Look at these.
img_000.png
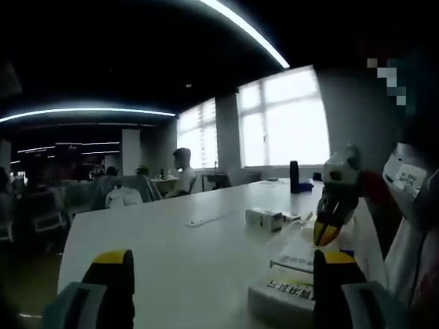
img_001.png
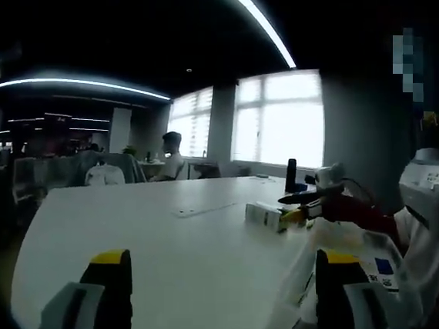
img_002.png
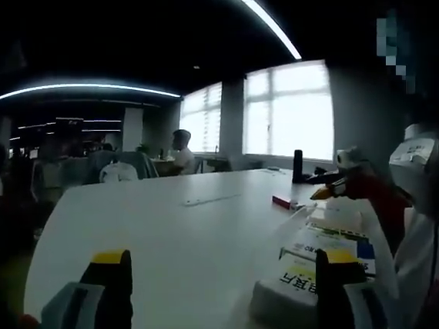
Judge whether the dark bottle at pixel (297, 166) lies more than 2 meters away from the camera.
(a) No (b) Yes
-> a
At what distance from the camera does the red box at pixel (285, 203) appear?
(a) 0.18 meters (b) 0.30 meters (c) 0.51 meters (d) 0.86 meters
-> c
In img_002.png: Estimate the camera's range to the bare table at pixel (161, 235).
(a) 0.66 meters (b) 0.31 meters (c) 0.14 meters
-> b
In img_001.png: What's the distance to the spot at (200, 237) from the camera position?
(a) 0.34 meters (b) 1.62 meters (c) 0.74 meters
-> a
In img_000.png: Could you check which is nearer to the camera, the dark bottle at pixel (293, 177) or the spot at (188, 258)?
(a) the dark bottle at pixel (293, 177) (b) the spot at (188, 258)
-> b
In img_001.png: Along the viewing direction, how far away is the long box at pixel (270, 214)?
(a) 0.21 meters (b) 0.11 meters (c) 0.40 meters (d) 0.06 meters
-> c
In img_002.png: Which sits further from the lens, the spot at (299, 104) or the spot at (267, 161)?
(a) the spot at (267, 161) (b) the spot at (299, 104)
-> a
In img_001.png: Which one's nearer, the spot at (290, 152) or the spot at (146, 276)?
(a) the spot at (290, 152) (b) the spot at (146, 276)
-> b
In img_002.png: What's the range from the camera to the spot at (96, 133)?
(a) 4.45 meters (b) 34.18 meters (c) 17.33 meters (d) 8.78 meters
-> a
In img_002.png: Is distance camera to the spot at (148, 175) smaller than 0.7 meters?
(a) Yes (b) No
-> b
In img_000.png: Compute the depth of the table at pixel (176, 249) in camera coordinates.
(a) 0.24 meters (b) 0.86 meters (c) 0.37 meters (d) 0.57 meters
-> c
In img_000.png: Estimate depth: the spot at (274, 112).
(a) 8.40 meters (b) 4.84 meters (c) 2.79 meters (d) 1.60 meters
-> c
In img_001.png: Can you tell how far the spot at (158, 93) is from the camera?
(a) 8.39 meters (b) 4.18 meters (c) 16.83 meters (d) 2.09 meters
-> b
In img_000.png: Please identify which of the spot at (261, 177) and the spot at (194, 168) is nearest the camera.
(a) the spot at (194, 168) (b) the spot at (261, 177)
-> b
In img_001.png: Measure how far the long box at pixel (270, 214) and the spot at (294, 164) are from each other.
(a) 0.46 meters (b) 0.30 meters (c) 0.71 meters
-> c
